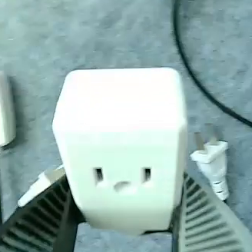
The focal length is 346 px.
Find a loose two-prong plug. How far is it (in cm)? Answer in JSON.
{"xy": [211, 164], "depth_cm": 23.3}
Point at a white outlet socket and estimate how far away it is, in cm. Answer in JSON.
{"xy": [121, 141], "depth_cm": 9.0}
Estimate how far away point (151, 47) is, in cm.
21.9
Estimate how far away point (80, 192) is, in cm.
10.8
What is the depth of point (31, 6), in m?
0.218
